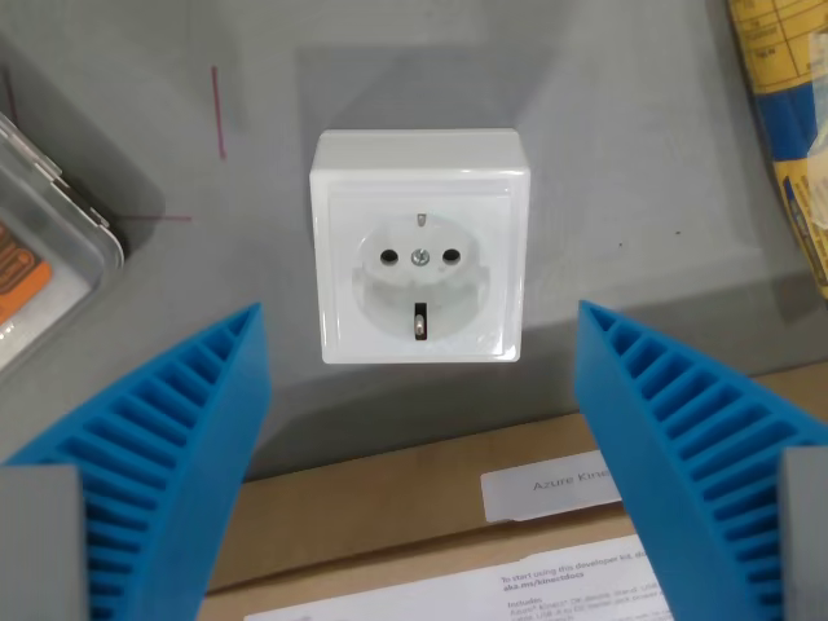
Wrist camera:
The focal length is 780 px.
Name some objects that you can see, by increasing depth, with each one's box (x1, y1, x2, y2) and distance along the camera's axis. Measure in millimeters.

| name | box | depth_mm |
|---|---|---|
| yellow blue bag | [728, 0, 828, 299] | 226 |
| white power socket | [310, 129, 530, 364] | 236 |
| clear plastic case | [0, 115, 124, 376] | 250 |
| brown cardboard box | [199, 364, 828, 621] | 273 |

